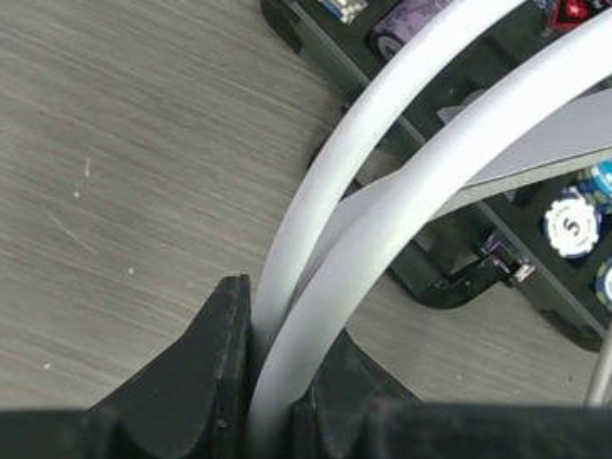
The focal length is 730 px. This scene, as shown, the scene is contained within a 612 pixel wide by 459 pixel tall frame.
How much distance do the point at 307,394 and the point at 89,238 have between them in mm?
362

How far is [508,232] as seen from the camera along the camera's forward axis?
447 mm

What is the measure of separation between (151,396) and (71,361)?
36.5 cm

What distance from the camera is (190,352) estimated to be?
0.095 metres

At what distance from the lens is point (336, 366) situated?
3.82 inches

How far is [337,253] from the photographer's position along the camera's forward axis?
0.297ft

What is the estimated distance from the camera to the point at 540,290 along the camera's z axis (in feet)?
1.553

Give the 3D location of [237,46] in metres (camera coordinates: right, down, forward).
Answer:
(-0.044, -0.118, 0.462)

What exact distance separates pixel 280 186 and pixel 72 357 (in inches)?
6.45

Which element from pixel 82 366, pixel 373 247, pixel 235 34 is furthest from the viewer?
pixel 235 34

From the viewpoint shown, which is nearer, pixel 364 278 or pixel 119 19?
pixel 364 278

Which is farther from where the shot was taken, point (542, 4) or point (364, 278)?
point (542, 4)

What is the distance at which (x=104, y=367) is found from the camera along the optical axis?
42.6 cm

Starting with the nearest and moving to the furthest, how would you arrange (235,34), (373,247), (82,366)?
(373,247) < (82,366) < (235,34)

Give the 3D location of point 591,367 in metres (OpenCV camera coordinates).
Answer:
(0.198, 0.096, 0.513)

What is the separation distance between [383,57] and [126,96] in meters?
0.160

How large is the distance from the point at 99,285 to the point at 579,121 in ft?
1.168

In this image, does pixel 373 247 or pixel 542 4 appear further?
pixel 542 4

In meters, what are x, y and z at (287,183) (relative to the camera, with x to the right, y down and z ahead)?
(-0.012, -0.030, 0.464)

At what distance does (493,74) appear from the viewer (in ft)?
1.532

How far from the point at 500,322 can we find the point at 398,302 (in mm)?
76

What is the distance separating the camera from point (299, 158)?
1.535 feet

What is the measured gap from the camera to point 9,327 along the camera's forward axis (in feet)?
1.356
